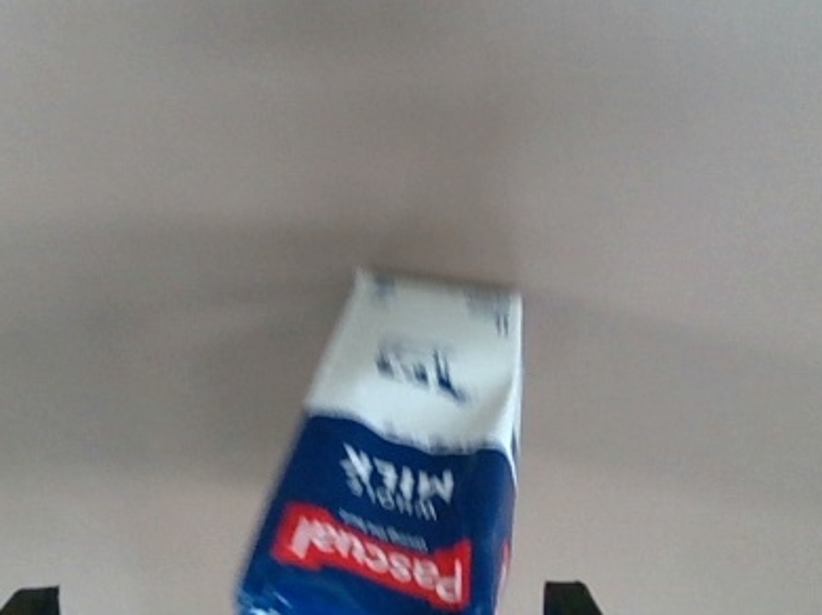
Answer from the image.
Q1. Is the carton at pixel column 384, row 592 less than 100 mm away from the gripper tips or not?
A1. Yes.

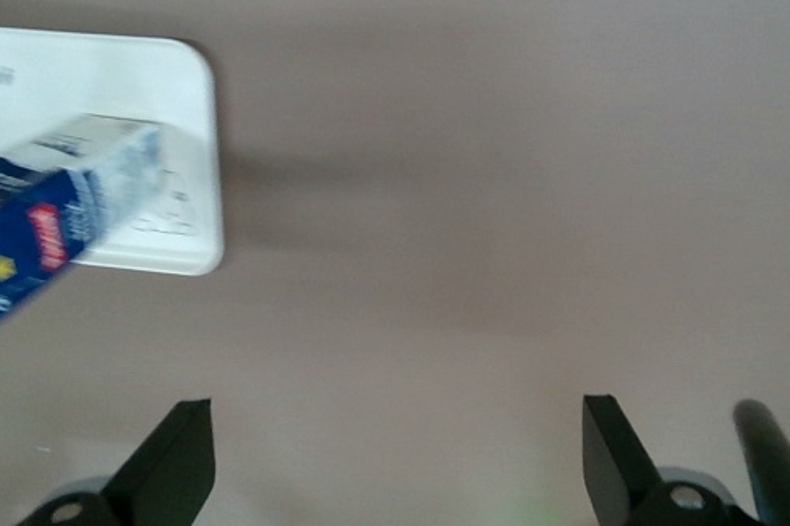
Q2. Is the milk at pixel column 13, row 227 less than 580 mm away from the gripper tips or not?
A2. Yes.

